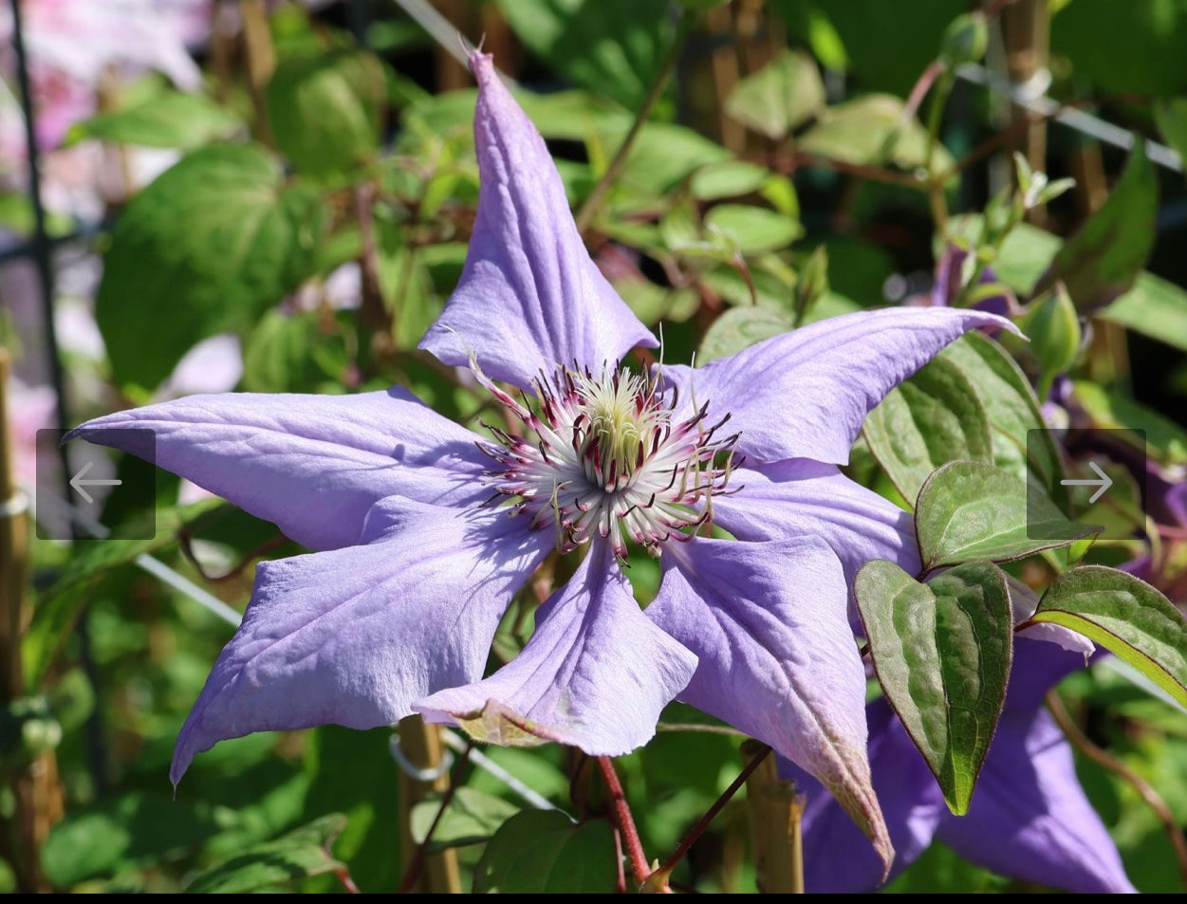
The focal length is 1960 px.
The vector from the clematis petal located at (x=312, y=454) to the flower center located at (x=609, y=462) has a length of 5.1 centimeters.
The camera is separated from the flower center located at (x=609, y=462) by 33.2 centimeters.
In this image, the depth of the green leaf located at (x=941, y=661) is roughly 29.0 centimeters.
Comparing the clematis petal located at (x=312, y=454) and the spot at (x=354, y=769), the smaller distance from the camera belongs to the clematis petal located at (x=312, y=454).
